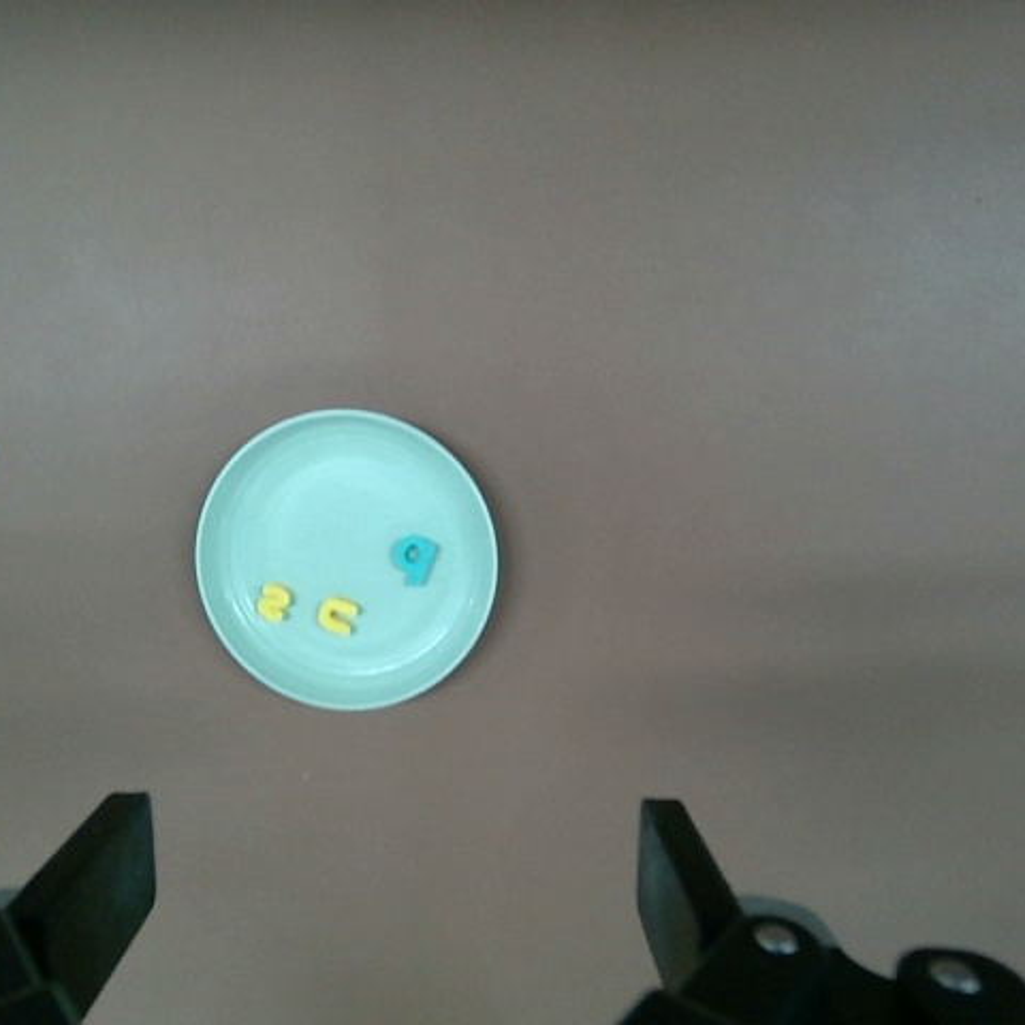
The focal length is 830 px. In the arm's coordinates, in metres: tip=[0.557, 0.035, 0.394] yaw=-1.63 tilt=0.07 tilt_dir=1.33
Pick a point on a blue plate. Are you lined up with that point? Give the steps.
Blue plate: at (340, 507)
Spot straight below the gripper: (477, 548)
Gap right in the image: about -0.091 m
Gap up in the image: about 0.026 m
Image right, in the arm's axes = (cos(yaw), sin(yaw)) = (cos(-1.63), sin(-1.63)) = (-0.059, -0.998)
Image up, in the arm's axes = (-sin(yaw), cos(yaw)) = (0.998, -0.059)
Move = gap right * image right + gap up * image up = -0.091 * (-0.059, -0.998) + 0.026 * (0.998, -0.059) = (0.031, 0.089) m
New position = tip + move = (0.557, 0.035) + (0.031, 0.089) = (0.588, 0.124) m
Distance to move = sqrt(0.031^2 + 0.089^2) = 0.094 m
Lined up (within 0.02 m)? 0.094 >= 0.02, so no
